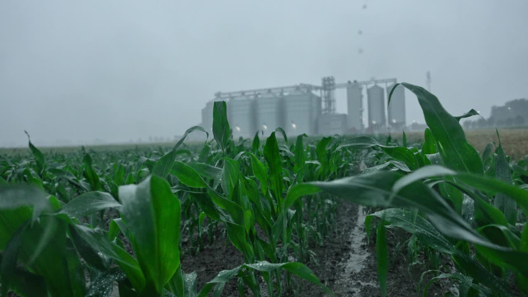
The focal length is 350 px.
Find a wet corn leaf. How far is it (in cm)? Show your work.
Pixel: (267, 268)
Edges: (202, 287), (313, 272)
Apparent span = sqrt((313 - 202)^2 + (287 - 272)^2) = 112 px
Actual span: about 30.6 cm
Distance = focal length * actual span / apparent span = 350 * 30.6 / 112 = 95.6 cm
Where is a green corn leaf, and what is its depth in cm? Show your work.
Pixel: (437, 244)
Edges: (382, 210), (509, 289)
Apparent span = sqrt((509 - 382)^2 + (289 - 210)^2) = 150 px
Actual span: about 43.4 cm
Distance = focal length * actual span / apparent span = 350 * 43.4 / 150 = 101.3 cm
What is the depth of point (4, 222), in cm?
81.9
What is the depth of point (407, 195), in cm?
70.8
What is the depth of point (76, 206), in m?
0.843
